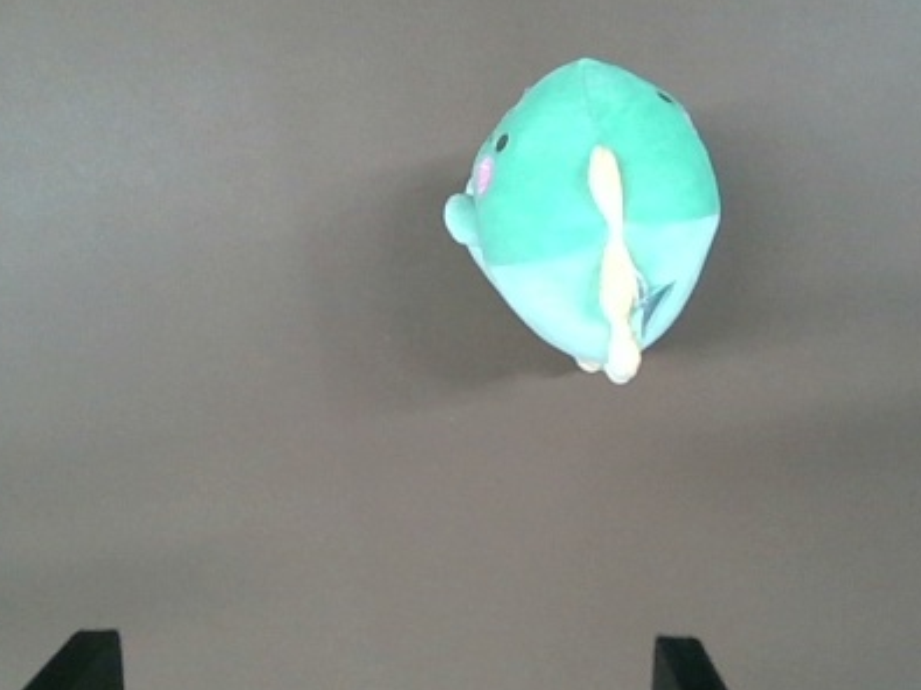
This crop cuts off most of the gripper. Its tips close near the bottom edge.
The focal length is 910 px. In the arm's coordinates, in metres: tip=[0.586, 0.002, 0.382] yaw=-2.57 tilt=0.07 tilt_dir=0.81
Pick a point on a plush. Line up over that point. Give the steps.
Plush: pixel (586, 208)
Spot straight below the gripper: (473, 345)
Error right in the picture ≈ 0.051 m
Error up in the picture ≈ 0.081 m
Picture right, in the arm's axes = (cos(yaw), sin(yaw)) = (cos(-2.57), sin(-2.57)) = (-0.841, -0.541)
Picture up, in the arm's axes = (-sin(yaw), cos(yaw)) = (0.541, -0.841)
Move = error right × picture right + error up × picture up = 0.051 × (-0.841, -0.541) + 0.081 × (0.541, -0.841) = (0.001, -0.096) m
New position = tip + move = (0.586, 0.002) + (0.001, -0.096) = (0.587, -0.094) m
Length of the move = √(0.001² + (-0.096)²) = 0.096 m
Lined up to begin with (within 0.02 m)? 0.096 ≥ 0.02, so no
